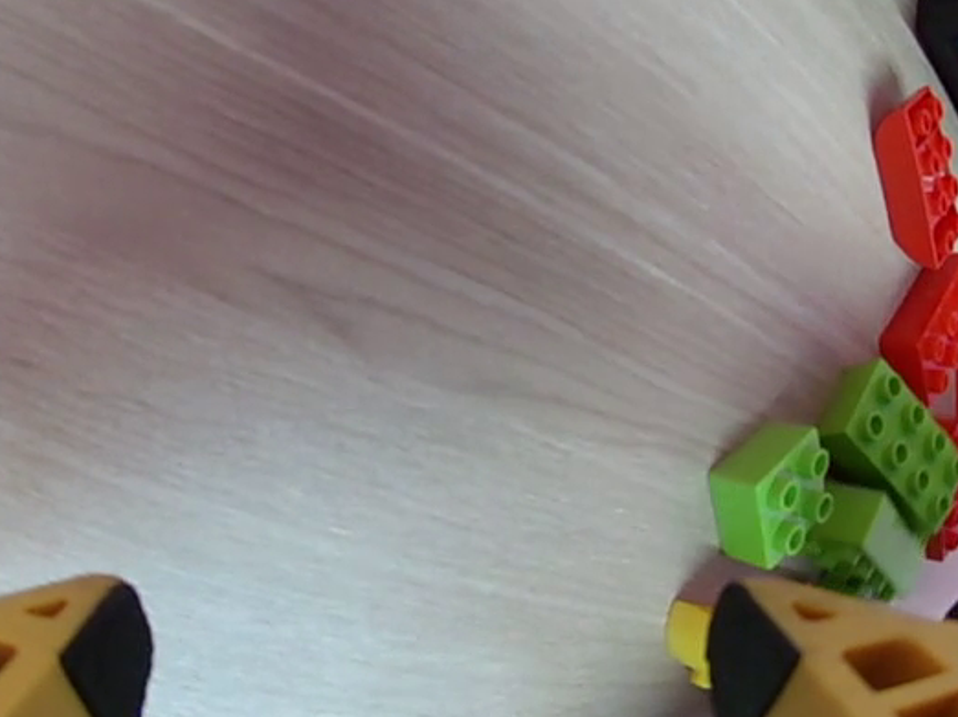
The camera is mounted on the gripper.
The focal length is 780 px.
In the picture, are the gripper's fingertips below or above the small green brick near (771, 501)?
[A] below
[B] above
A
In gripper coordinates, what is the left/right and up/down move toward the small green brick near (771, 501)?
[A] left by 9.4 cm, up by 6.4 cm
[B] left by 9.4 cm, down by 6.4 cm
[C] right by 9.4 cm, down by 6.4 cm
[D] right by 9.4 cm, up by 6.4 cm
C
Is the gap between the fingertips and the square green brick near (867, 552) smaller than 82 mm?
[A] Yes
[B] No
B
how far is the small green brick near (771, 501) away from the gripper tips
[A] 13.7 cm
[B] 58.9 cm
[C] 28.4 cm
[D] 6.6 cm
A
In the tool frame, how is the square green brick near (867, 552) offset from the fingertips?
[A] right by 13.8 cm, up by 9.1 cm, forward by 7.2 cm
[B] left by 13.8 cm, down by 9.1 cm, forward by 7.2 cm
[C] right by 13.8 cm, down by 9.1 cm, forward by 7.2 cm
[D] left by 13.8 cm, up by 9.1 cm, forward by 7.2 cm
C
